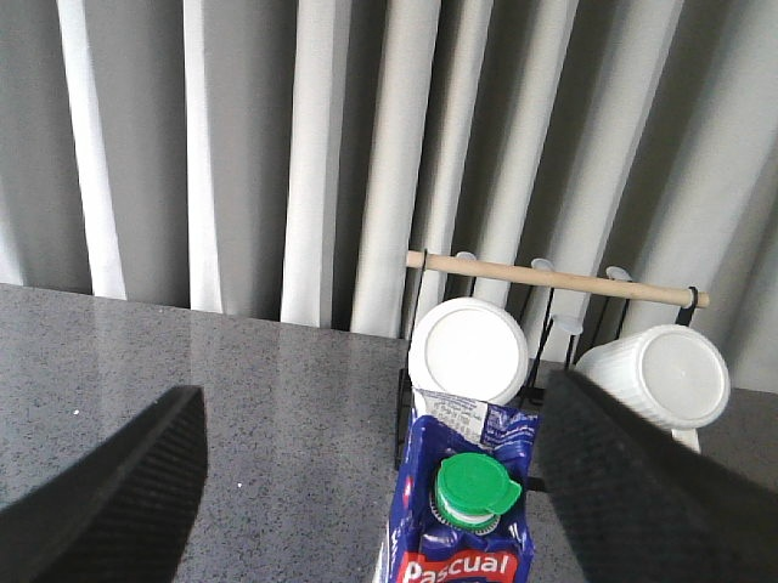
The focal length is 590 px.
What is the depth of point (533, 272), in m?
0.488
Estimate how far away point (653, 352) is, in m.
0.431
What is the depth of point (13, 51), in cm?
61.6
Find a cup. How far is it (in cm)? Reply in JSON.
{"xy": [665, 371], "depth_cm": 42.8}
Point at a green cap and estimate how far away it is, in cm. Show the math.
Location: (477, 491)
Edges: (444, 460), (497, 518)
Span in pixels = √((497 - 444)² + (518 - 460)²) = 79 px
Real span ≈ 3.2 cm
Depth = focal length · real span / span in pixels = 590 · 3.2 / 79 = 23.9 cm
